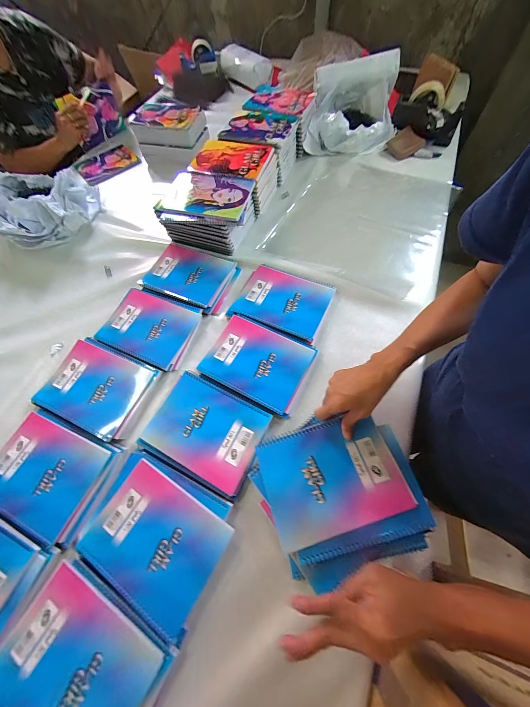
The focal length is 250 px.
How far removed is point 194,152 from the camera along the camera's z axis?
0.858m

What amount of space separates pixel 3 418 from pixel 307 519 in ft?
2.064

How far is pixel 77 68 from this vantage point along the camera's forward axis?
99.3 cm

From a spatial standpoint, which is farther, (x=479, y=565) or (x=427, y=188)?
(x=479, y=565)

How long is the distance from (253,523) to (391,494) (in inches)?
8.51

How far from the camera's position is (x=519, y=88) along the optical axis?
108.8 cm

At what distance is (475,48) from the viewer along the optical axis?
105.3 cm

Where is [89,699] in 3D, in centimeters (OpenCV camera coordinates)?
(-21.9, 43.1, 31.0)

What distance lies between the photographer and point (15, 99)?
2.828 ft

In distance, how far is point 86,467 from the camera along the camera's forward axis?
44.0 centimetres

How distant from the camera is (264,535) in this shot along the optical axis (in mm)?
391

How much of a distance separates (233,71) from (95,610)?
1.853 meters

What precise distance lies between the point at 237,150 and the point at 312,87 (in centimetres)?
60.3

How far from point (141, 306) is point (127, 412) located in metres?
0.248

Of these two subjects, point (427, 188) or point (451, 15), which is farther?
point (451, 15)

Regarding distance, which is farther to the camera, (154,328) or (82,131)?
(82,131)

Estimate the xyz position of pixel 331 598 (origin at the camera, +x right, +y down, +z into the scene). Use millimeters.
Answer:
(67, 247, 251)

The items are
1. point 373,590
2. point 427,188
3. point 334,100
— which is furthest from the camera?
point 334,100

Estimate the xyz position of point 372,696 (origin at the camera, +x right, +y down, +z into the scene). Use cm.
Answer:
(13.1, 41.7, 30.3)

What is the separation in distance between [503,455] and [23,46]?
1.690 metres

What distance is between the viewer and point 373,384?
0.348 meters

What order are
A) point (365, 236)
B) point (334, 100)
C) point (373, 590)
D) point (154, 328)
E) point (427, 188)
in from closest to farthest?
point (373, 590) → point (154, 328) → point (365, 236) → point (427, 188) → point (334, 100)

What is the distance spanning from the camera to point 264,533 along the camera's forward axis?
1.284 feet
